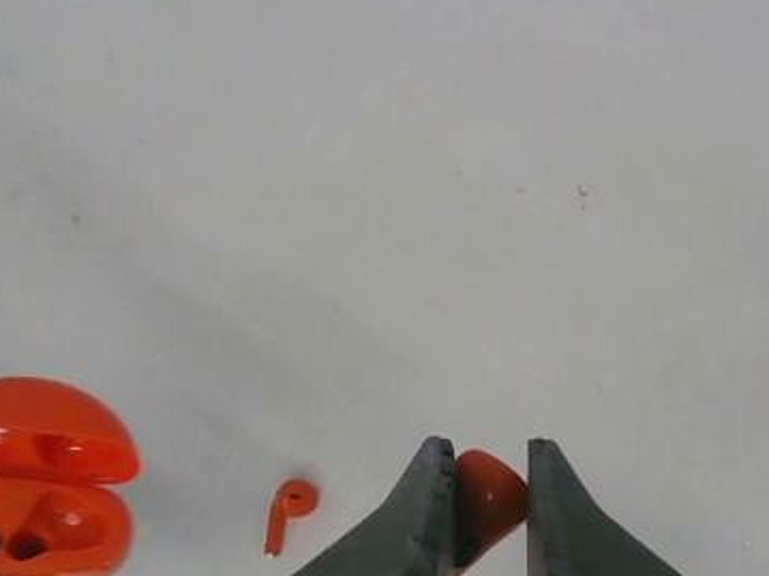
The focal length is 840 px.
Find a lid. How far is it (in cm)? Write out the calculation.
Pixel: (11, 427)
Endpoints: (14, 473), (26, 377)
Apparent size = sqrt((26 - 14)^2 + (473 - 377)^2) = 97 px
True size ≈ 2.1 cm
Depth = focal length * true size / apparent size = 840 * 2.1 / 97 = 18.2 cm
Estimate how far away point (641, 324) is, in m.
0.358
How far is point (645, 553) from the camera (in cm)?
9.4
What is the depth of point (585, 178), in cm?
38.0
